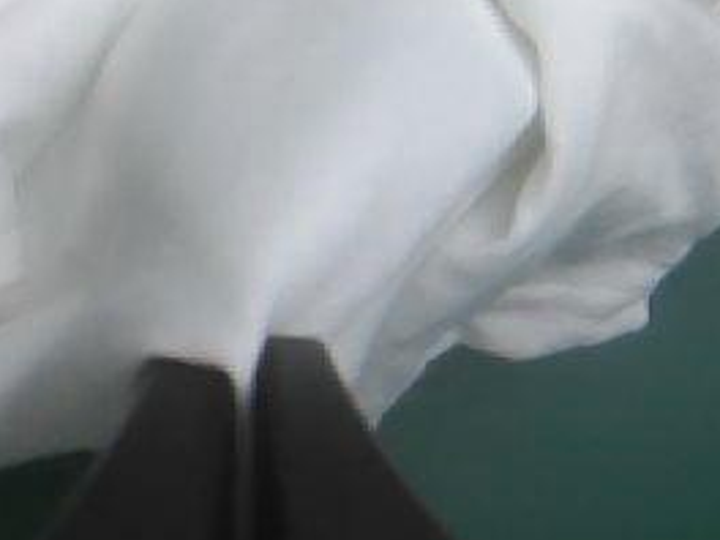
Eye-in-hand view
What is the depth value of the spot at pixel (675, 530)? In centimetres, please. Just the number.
30.2
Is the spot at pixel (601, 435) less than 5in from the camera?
No
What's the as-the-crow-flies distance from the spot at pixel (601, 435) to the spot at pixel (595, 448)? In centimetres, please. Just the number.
0.3
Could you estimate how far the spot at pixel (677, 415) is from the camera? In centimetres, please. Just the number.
30.1
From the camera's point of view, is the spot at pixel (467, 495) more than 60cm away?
No
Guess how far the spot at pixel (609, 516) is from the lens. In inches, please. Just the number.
11.8
